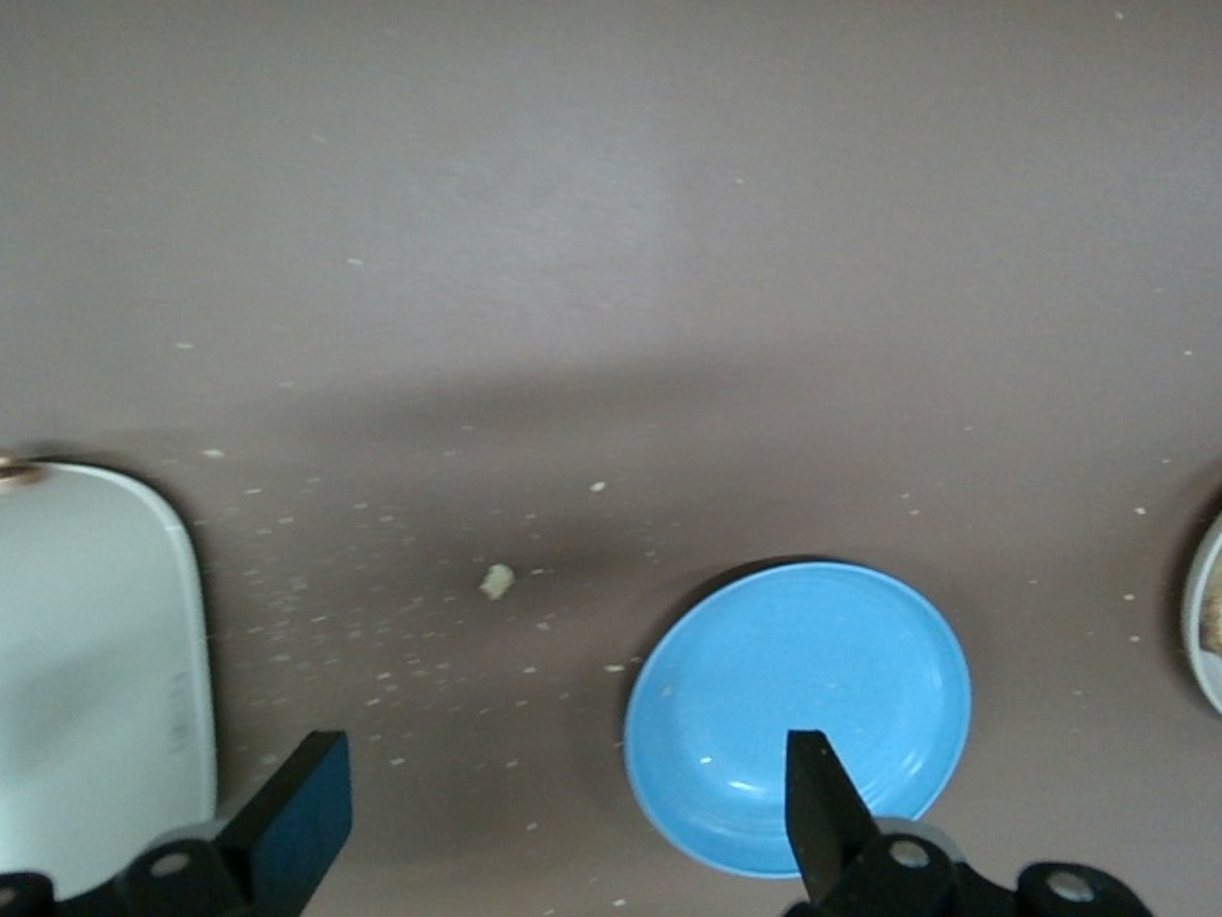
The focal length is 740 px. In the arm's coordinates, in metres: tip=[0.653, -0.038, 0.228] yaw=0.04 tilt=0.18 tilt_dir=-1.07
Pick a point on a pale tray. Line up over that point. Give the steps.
Pale tray: at (94, 650)
Spot straight below the gripper: (560, 474)
Error right in the picture ≈ -0.189 m
Error up in the picture ≈ -0.038 m
Picture right, in the arm's axes = (cos(yaw), sin(yaw)) = (cos(0.04), sin(0.04)) = (0.999, 0.040)
Picture up, in the arm's axes = (-sin(yaw), cos(yaw)) = (-0.040, 0.999)
Move = error right × picture right + error up × picture up = -0.189 × (0.999, 0.040) + (-0.038) × (-0.040, 0.999) = (-0.187, -0.046) m
New position = tip + move = (0.653, -0.038) + (-0.187, -0.046) = (0.466, -0.084) m
Length of the move = √((-0.187)² + (-0.046)²) = 0.193 m
Lined up before moving (within 0.02 m)? 0.193 ≥ 0.02, so no
